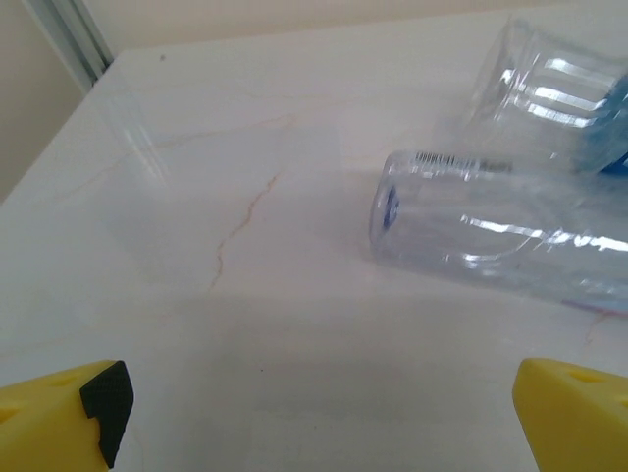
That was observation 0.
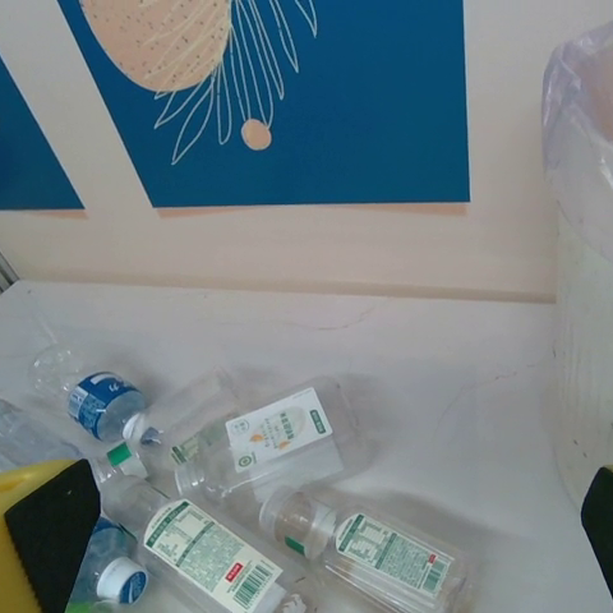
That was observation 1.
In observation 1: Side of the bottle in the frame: right.
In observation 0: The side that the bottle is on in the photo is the right.
